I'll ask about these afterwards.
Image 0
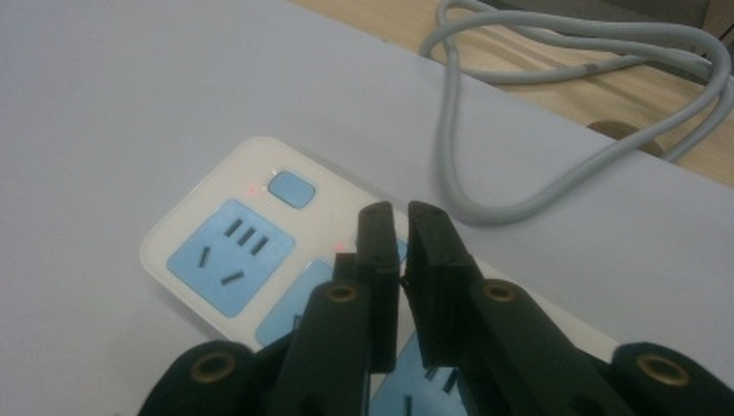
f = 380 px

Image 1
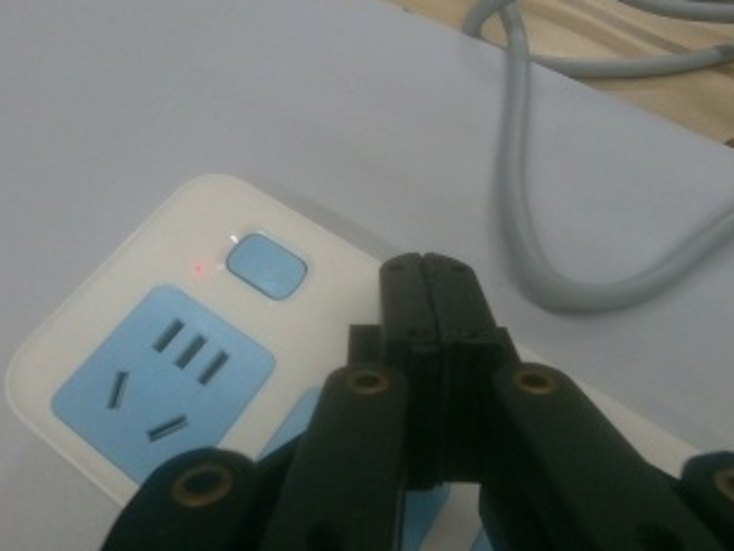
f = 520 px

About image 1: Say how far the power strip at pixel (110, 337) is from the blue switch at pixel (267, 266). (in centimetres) 3.7
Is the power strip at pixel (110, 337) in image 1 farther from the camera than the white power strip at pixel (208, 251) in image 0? No
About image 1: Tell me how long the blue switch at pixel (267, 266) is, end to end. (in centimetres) 1.9
